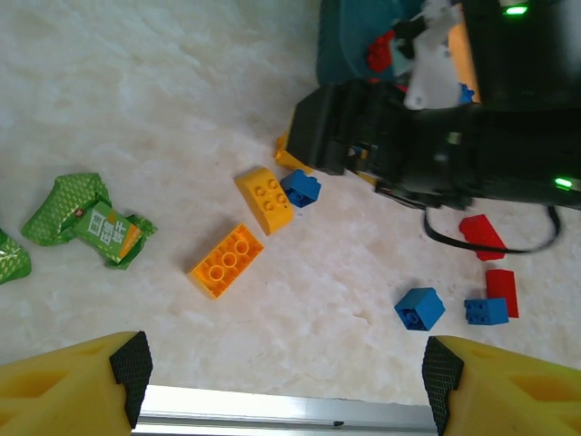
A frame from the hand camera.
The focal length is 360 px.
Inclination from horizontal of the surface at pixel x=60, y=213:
14 degrees
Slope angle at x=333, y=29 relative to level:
87 degrees
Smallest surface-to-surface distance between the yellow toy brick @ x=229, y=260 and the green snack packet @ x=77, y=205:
0.041 meters
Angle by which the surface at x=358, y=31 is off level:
1 degree
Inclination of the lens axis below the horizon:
59 degrees
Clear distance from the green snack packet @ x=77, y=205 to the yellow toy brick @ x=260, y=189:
0.087 meters
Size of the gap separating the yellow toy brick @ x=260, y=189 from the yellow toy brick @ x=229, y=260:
0.019 meters
